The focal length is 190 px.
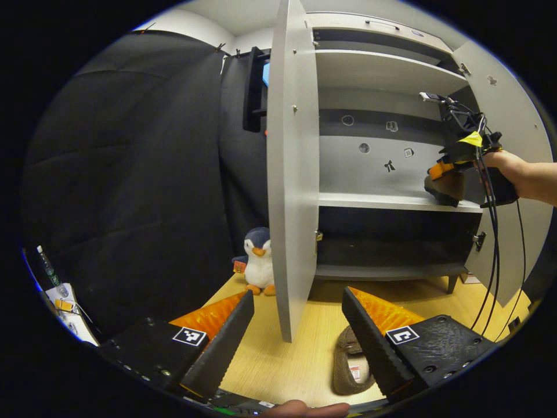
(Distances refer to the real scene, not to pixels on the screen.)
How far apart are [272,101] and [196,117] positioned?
0.827 metres

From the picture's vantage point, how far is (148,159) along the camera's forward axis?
560 millimetres

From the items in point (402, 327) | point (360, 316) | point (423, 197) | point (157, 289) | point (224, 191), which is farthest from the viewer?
point (224, 191)

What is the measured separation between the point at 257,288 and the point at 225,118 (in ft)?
3.053

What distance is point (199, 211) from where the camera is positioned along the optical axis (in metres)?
0.796

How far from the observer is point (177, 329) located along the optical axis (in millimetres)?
69

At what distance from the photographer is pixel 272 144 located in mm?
137

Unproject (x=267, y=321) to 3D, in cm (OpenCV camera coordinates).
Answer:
(-3.4, 29.5, 35.8)

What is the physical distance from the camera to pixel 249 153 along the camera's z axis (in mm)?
909

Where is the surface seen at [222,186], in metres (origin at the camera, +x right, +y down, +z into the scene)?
(-0.298, -0.133, 0.943)

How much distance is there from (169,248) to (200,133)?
0.597 meters

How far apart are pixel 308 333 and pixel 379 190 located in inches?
21.90

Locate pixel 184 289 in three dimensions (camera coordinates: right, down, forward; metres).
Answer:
(-0.433, 0.398, 0.679)

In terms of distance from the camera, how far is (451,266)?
0.988 feet

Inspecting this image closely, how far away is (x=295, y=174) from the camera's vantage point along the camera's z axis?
176mm

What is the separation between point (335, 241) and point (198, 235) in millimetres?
597

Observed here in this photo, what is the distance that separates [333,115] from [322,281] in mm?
638

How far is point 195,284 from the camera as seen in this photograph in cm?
73.9

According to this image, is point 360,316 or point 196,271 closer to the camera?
point 360,316

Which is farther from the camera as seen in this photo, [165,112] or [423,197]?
[165,112]

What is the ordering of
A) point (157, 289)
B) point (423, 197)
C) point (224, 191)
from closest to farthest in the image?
point (423, 197) < point (157, 289) < point (224, 191)

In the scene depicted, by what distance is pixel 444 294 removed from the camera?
0.315m

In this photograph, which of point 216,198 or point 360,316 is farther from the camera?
point 216,198
